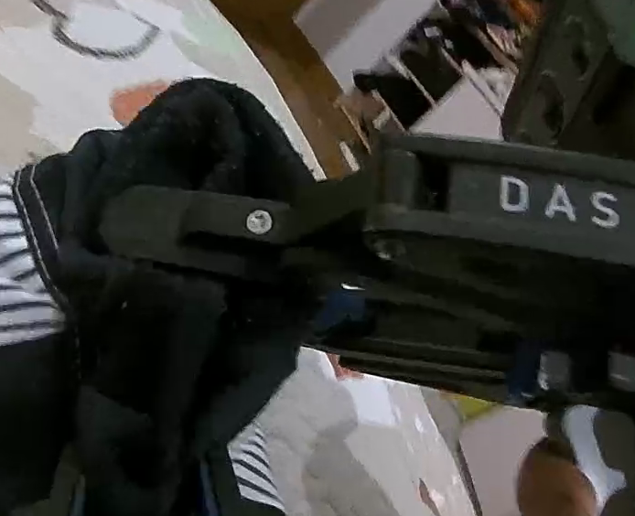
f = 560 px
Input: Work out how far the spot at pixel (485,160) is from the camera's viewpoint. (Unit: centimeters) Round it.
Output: 8 cm
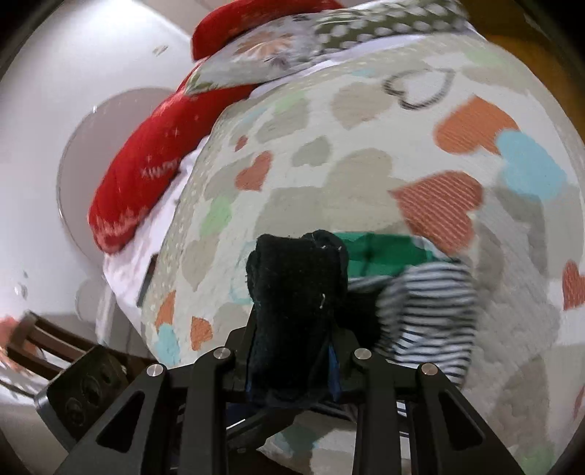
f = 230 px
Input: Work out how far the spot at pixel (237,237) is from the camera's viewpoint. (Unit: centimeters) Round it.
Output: 34 cm
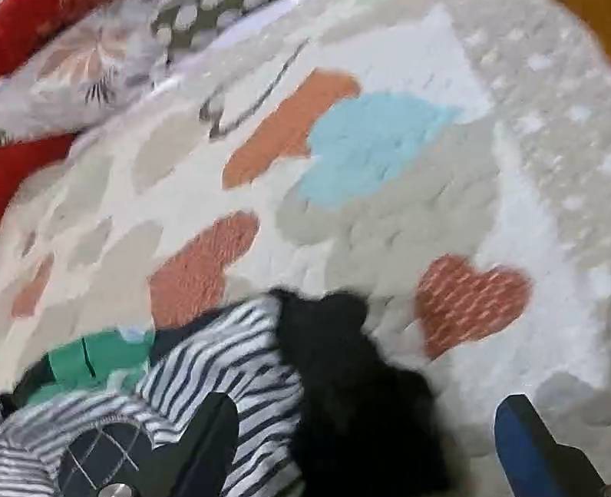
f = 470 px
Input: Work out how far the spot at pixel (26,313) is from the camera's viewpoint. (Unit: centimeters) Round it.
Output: 43 cm
